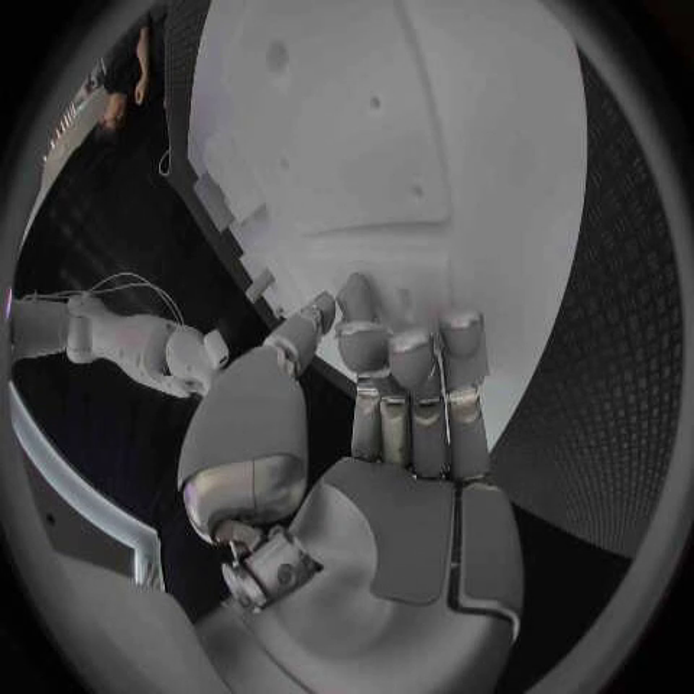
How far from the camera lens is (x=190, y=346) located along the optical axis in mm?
286

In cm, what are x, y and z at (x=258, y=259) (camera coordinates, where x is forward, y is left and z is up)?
(23.1, 12.0, 9.2)

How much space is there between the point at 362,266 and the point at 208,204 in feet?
0.637

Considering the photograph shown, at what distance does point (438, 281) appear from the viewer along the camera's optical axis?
0.283 ft

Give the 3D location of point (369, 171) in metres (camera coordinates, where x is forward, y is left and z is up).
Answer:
(0.071, -0.008, 0.060)

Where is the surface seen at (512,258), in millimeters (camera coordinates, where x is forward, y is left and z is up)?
(60, -66, 29)

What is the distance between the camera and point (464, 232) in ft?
0.226

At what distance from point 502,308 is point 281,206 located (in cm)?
16.2

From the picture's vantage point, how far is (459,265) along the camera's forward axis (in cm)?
8.1

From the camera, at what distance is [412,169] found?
60mm

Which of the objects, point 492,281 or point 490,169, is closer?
point 490,169

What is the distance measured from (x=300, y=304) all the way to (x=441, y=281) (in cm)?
18.2

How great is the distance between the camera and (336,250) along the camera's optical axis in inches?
5.09

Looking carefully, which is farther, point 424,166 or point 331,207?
point 331,207

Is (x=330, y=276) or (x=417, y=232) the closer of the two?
(x=417, y=232)

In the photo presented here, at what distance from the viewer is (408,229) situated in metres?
0.087

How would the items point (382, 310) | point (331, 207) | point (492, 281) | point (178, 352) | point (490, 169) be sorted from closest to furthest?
1. point (490, 169)
2. point (492, 281)
3. point (331, 207)
4. point (382, 310)
5. point (178, 352)

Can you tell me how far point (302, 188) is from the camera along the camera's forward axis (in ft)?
0.337

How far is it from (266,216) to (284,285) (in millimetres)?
71

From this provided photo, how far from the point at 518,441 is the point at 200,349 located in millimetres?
461

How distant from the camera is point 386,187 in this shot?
0.072m

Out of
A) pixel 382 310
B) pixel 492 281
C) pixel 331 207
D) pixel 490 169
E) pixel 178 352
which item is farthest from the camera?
pixel 178 352

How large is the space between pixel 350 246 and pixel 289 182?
5.3 cm
